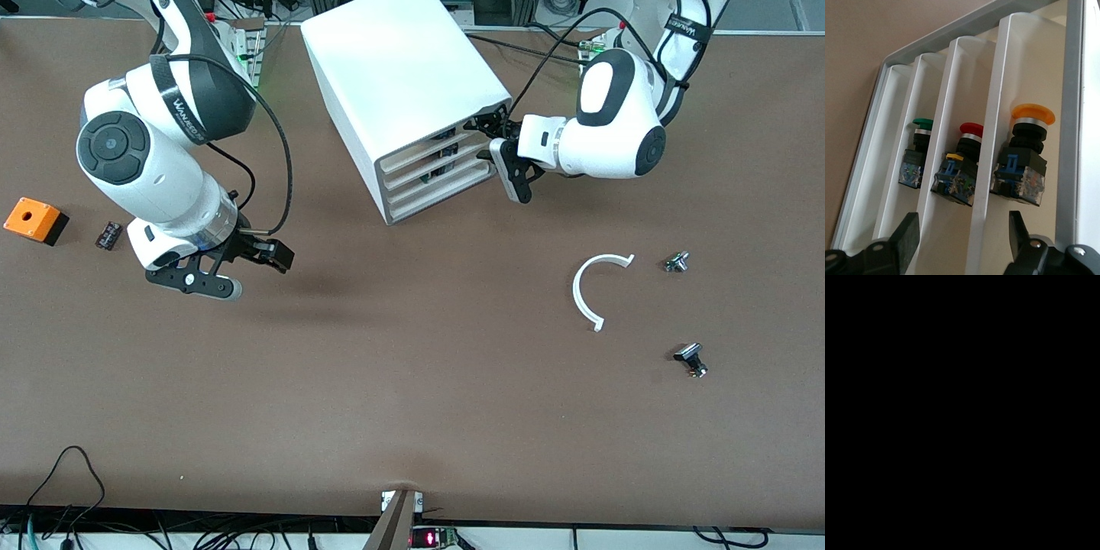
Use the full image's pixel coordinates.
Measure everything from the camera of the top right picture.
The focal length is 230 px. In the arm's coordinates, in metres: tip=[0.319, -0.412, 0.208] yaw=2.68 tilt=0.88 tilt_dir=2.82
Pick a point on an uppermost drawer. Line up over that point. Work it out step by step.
Uppermost drawer: pixel (1038, 57)
Where the gripper would land: (964, 222)
Gap right in the image ≈ 0.094 m
Gap up in the image ≈ 0.141 m
Image right, in the arm's axes = (cos(yaw), sin(yaw)) = (cos(2.68), sin(2.68)) = (-0.895, 0.445)
Image up, in the arm's axes = (-sin(yaw), cos(yaw)) = (-0.445, -0.895)
Move = gap right × image right + gap up × image up = 0.094 × (-0.895, 0.445) + 0.141 × (-0.445, -0.895) = (-0.147, -0.084) m
New position = tip + move = (0.319, -0.412) + (-0.147, -0.084) = (0.172, -0.496) m
Length of the move = √((-0.147)² + (-0.084)²) = 0.169 m
Already lined up (within 0.02 m)? 0.169 ≥ 0.02, so no
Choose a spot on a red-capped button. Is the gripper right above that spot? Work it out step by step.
Red-capped button: pixel (964, 169)
Where the gripper would land: (964, 222)
Gap right in the image ≈ 0.034 m
Gap up in the image ≈ 0.033 m
Image right, in the arm's axes = (cos(yaw), sin(yaw)) = (cos(2.68), sin(2.68)) = (-0.895, 0.445)
Image up, in the arm's axes = (-sin(yaw), cos(yaw)) = (-0.445, -0.895)
Move = gap right × image right + gap up × image up = 0.034 × (-0.895, 0.445) + 0.033 × (-0.445, -0.895) = (-0.045, -0.014) m
New position = tip + move = (0.319, -0.412) + (-0.045, -0.014) = (0.274, -0.426) m
Length of the move = √((-0.045)² + (-0.014)²) = 0.047 m
Lined up (within 0.02 m)? 0.047 ≥ 0.02, so no
